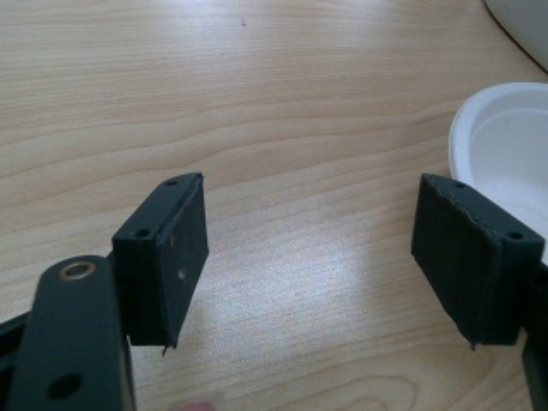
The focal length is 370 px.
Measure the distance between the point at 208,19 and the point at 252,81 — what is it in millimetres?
56

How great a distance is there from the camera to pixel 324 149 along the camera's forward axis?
178mm

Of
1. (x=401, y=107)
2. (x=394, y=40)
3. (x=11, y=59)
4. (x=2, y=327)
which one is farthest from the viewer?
(x=394, y=40)

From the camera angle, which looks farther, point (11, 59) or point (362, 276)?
point (11, 59)

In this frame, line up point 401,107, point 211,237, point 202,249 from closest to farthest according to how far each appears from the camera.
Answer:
point 202,249
point 211,237
point 401,107

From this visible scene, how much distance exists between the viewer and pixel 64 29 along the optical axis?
0.626ft

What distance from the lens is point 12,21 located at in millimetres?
188

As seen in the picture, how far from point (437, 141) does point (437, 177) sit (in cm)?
10.8

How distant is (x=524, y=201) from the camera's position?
7.04 inches

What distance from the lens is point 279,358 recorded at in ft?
0.408

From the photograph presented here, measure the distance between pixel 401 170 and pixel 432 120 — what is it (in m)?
0.047

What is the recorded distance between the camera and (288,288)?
0.138 m

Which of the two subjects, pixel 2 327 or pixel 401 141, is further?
pixel 401 141

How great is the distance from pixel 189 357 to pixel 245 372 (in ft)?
0.062

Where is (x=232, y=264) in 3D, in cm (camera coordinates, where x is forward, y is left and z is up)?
(13.9, 1.6, -2.2)

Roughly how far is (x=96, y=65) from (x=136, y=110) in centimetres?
3.5

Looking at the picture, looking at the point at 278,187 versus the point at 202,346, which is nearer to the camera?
the point at 202,346

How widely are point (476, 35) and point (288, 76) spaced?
0.165m

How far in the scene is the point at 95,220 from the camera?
0.457 feet

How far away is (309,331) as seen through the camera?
0.131 metres

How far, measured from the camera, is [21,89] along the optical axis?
16.5cm

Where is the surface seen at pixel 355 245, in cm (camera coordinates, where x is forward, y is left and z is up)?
(15.3, -3.4, -1.7)

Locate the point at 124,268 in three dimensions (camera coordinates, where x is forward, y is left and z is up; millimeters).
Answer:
(75, 30, -12)
